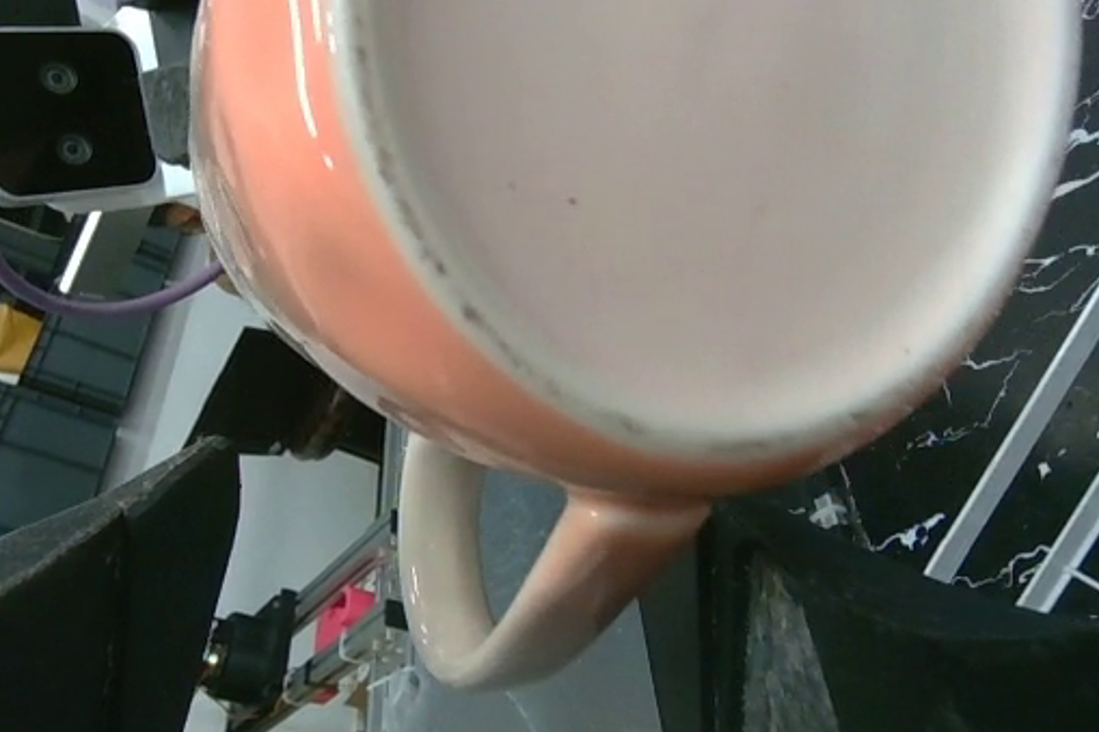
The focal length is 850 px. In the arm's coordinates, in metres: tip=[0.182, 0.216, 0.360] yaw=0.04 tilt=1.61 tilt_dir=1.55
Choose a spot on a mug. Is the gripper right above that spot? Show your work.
Mug: pixel (633, 150)
Spot straight below the gripper: right of the picture
Error right in the picture: about 0.079 m, after correcting for the viewing angle (in raw pixels, the point is left of the landing spot)
Error up in the picture: about -0.035 m
Picture right, in the arm's axes = (cos(yaw), sin(yaw)) = (cos(0.04), sin(0.04)) = (0.999, 0.040)
Picture up, in the arm's axes = (-sin(yaw), cos(yaw)) = (-0.040, 0.999)
Move = error right * picture right + error up * picture up = 0.079 * (0.999, 0.040) + (-0.035) * (-0.040, 0.999) = (0.080, -0.032) m
Goal = tip + move = (0.182, 0.216) + (0.080, -0.032) = (0.262, 0.184) m
Length of the move = sqrt(0.080^2 + (-0.032)^2) = 0.086 m
Lined up (within 0.02 m)? 0.086 >= 0.02, so no
